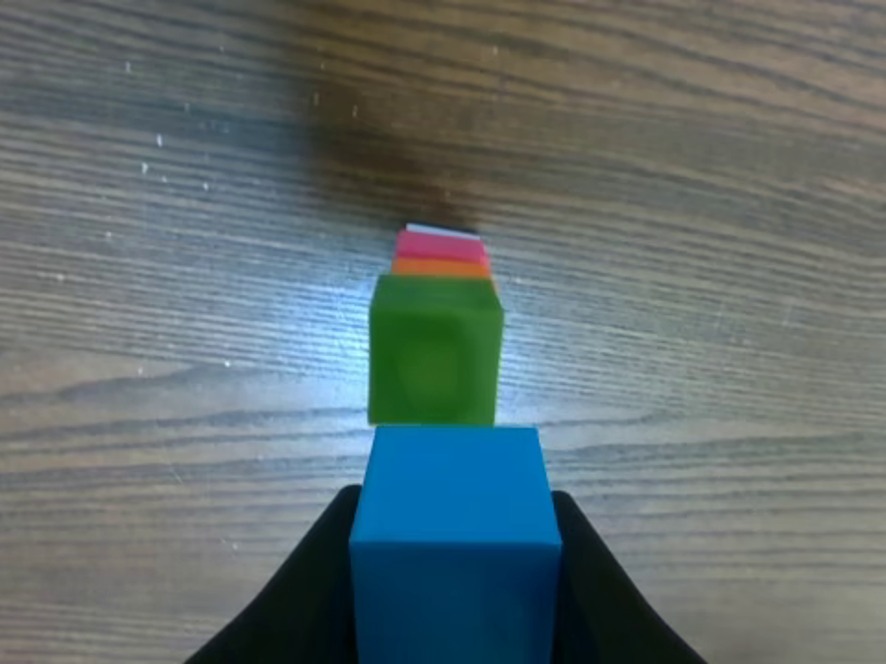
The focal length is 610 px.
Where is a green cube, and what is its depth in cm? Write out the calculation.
Location: (436, 314)
Opposite edges: (369, 349), (498, 351)
Apparent span = sqrt((498 - 369)^2 + (351 - 349)^2) = 129 px
Physical span: about 2.6 cm
Distance from the camera = focal length * physical span / apparent span = 610 * 2.6 / 129 = 12.3 cm
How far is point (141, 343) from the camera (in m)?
0.222
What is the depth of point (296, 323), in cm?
22.2
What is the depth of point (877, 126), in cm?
21.0
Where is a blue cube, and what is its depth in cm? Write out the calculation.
Location: (456, 537)
Opposite edges: (349, 545), (560, 545)
Apparent span = 560 - 349 = 211 px
Physical span: about 2.5 cm
Distance from the camera = focal length * physical span / apparent span = 610 * 2.5 / 211 = 7.2 cm
